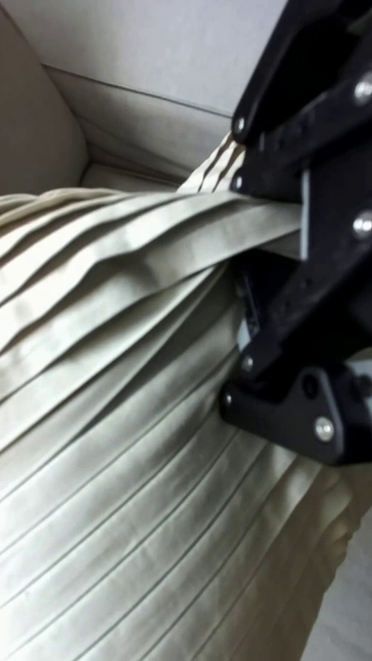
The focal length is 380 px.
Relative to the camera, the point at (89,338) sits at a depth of 10.5 cm.
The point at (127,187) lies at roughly 57.0 cm from the camera.
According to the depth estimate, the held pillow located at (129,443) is 10.6 cm from the camera.
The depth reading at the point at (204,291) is 11.7 cm.
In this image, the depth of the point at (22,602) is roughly 9.8 cm.
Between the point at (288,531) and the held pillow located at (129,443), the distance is 6.7 cm.
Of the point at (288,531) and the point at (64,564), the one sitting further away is the point at (288,531).
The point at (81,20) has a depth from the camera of 39.7 cm.
